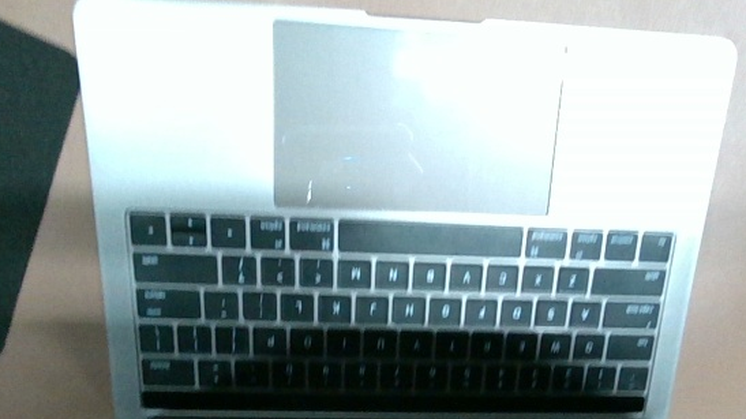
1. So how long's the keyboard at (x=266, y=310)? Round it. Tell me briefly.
27 cm.
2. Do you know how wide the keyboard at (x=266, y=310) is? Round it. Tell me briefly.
10 cm wide.
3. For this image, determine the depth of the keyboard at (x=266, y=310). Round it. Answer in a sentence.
I'd estimate 27 cm.
